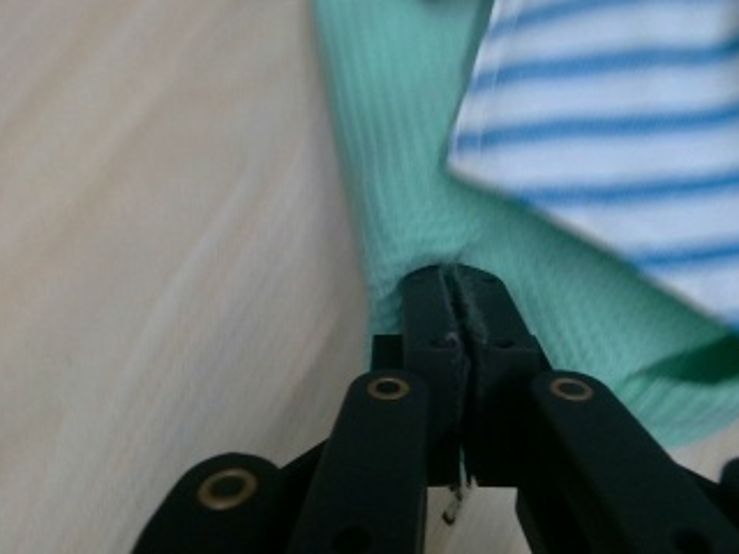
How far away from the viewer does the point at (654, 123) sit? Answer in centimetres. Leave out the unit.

10.8

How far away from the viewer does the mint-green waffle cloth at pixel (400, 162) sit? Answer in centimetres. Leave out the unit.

9.9

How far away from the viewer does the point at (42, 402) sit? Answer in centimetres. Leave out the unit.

11.7

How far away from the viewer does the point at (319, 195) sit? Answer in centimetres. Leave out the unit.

12.5

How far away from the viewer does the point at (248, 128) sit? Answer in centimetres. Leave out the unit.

13.0

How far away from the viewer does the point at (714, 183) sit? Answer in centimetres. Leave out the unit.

10.3

